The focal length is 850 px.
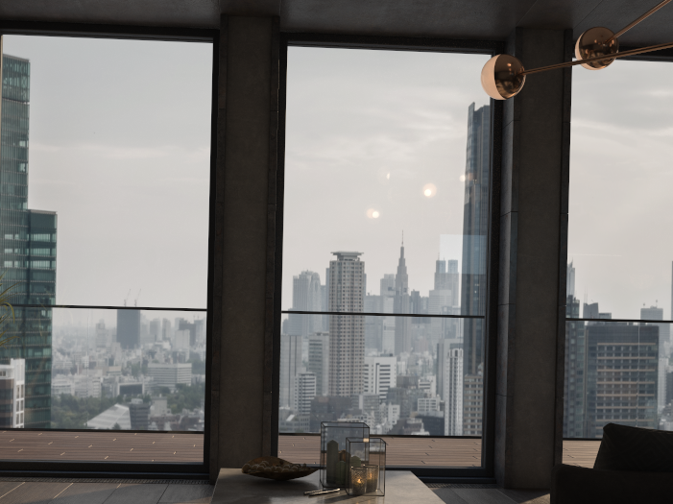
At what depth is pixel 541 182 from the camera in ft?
18.6

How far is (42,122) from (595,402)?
4205mm

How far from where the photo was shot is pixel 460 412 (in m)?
5.76

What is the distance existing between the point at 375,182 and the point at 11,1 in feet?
8.48

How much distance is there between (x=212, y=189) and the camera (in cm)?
571

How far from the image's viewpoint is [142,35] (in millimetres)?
5775

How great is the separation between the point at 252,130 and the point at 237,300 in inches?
43.4

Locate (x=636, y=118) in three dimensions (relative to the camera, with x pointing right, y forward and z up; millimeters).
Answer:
(2071, 6065, 910)

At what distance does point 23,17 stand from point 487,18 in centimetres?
301

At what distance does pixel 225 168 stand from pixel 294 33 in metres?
1.08

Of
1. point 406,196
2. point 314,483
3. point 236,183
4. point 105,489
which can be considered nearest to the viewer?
point 314,483

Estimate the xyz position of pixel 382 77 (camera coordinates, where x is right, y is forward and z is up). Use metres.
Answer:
(0.31, 5.93, 1.18)

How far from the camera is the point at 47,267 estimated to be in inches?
221

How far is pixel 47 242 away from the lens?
18.4ft

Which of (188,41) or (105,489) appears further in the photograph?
(188,41)

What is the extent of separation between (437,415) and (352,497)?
8.18 ft

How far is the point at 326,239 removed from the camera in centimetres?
579

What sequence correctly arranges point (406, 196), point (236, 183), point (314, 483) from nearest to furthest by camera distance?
point (314, 483)
point (236, 183)
point (406, 196)

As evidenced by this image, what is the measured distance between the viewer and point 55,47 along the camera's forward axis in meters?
5.75

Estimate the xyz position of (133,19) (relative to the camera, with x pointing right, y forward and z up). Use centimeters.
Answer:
(-133, 569, 151)

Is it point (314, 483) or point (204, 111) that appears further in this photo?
point (204, 111)

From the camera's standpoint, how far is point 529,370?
5.56m
